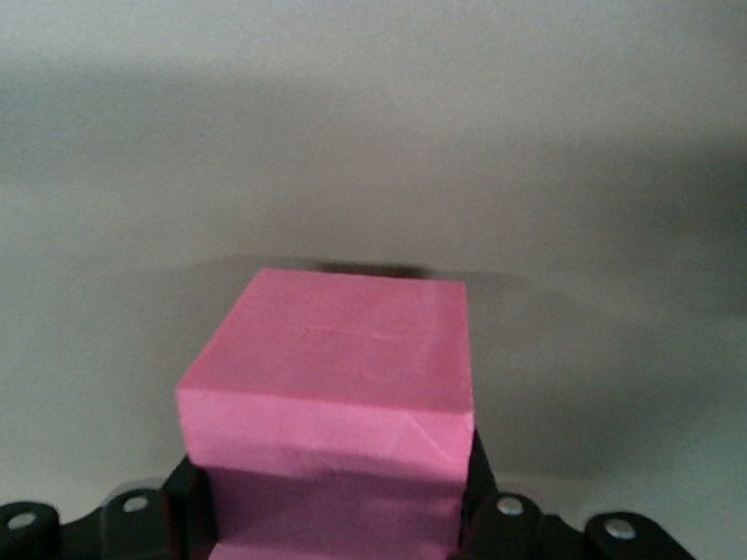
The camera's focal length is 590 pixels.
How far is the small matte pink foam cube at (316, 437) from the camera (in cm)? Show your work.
Actual size ≈ 5.8 cm
Edges: (183, 428), (469, 448)
Apparent size = √((469 − 183)² + (448 − 428)²) = 287 px
Depth = focal length × actual size / apparent size = 590 × 5.8 / 287 = 11.9 cm
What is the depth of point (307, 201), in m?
0.181
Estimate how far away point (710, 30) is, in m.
0.156
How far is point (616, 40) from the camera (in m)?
0.158
